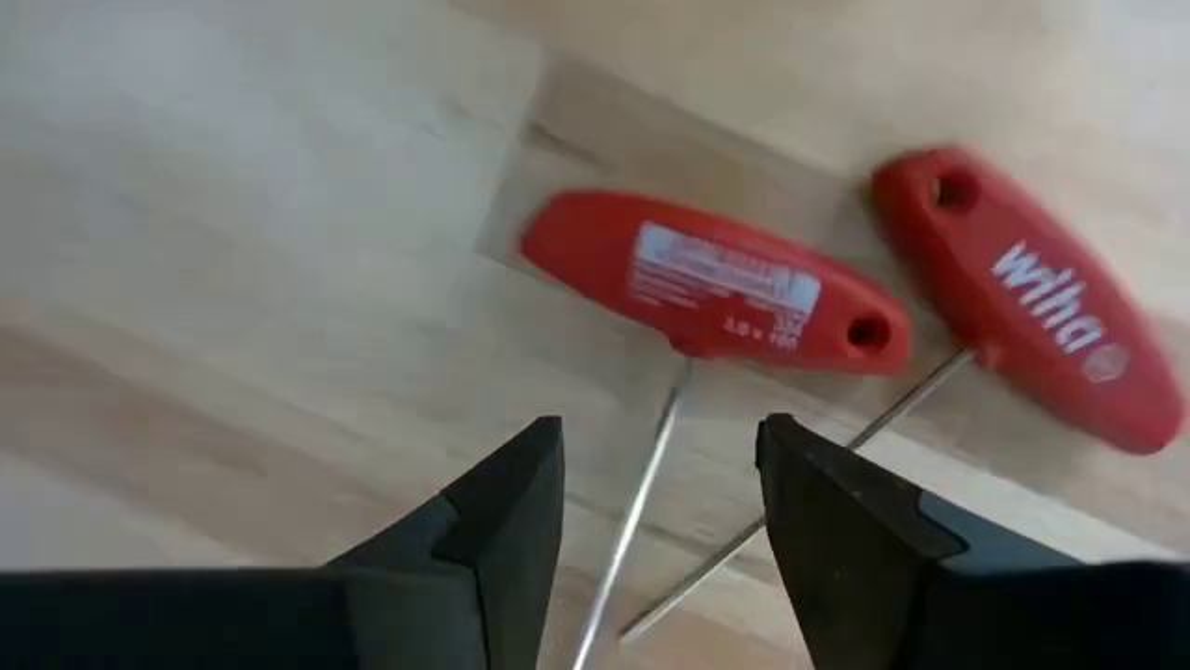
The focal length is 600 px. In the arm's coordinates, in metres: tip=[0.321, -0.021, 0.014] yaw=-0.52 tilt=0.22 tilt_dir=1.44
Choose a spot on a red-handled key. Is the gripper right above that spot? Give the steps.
Red-handled key: pixel (1027, 296)
Going straight down, the gripper lands at: (663, 399)
Offset right in the image ≈ 0.069 m
Offset up in the image ≈ 0.026 m
Image right, in the arm's axes = (cos(yaw), sin(yaw)) = (cos(-0.52), sin(-0.52)) = (0.868, -0.497)
Image up, in the arm's axes = (-sin(yaw), cos(yaw)) = (0.497, 0.868)
Move = offset right × image right + offset up × image up = 0.069 × (0.868, -0.497) + 0.026 × (0.497, 0.868) = (0.073, -0.012) m
Goal = tip + move = (0.321, -0.021) + (0.073, -0.012) = (0.394, -0.033) m
Length of the move = √(0.073² + (-0.012)²) = 0.074 m
Lined up (within 0.02 m)? 0.074 ≥ 0.02, so no
